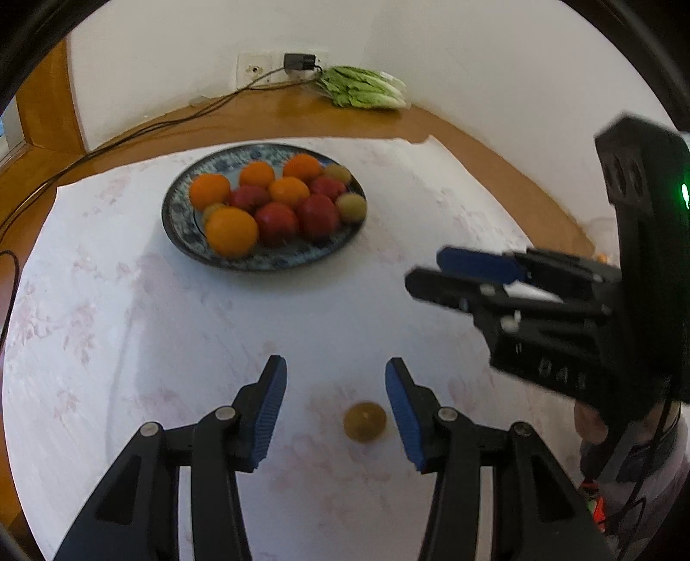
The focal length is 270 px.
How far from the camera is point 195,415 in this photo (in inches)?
4.89

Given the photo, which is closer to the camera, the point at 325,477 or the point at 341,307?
the point at 325,477

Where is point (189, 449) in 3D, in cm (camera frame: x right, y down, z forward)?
(-4.5, 4.8, 6.3)

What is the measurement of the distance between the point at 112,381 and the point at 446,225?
1.060 feet

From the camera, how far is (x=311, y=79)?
413 millimetres

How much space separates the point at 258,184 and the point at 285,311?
108mm

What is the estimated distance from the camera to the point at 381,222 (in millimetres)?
239

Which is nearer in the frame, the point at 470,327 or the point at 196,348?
the point at 196,348

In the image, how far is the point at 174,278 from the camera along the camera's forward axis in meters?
0.165

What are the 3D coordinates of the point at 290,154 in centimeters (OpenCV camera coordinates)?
(-4.5, -15.0, 25.2)

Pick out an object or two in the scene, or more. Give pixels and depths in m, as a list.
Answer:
- blue patterned plate (180,224): 0.178 m

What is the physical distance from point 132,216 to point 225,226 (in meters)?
0.126

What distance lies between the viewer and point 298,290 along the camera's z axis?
0.182 meters

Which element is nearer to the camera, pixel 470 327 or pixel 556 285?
pixel 556 285

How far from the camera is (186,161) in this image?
9.83 inches

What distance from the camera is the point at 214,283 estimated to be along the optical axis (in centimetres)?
17.1

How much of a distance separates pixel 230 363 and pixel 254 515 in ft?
0.301

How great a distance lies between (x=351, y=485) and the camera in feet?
0.394
